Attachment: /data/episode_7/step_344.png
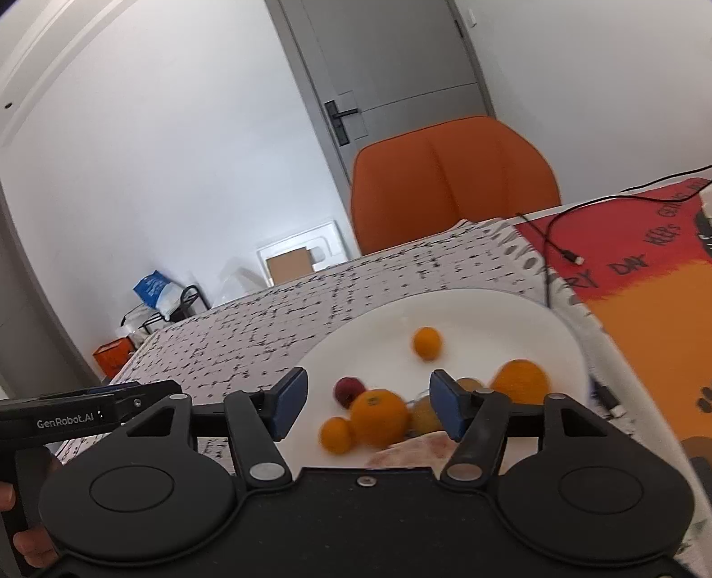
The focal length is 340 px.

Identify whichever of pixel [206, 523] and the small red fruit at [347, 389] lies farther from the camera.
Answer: The small red fruit at [347, 389].
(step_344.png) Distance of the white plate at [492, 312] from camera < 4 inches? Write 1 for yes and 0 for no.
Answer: 0
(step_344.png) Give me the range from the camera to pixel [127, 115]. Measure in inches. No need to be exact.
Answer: ~57 inches.
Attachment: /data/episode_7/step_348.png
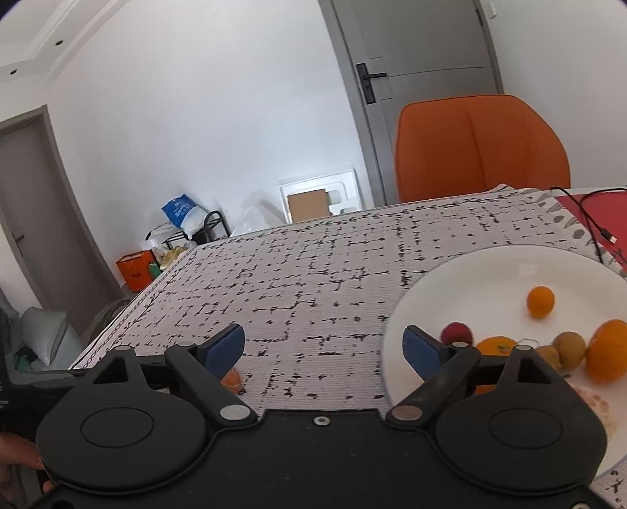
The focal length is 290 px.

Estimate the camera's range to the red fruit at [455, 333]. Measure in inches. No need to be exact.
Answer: ~7 inches.
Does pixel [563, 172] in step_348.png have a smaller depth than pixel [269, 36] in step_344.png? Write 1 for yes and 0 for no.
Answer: 1
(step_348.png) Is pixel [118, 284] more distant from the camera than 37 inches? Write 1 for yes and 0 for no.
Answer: 1
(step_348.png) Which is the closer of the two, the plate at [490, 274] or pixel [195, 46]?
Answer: The plate at [490, 274].
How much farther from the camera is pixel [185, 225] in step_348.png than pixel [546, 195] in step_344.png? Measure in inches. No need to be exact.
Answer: 44 inches.
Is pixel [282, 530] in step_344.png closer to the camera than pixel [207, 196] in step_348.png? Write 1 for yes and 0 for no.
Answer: 1
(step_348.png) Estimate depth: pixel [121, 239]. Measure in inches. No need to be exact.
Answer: ~87 inches.
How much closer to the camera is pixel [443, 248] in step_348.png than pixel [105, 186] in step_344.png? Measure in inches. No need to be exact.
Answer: 52 inches.
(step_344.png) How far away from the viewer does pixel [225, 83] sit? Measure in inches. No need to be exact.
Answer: ~56 inches.
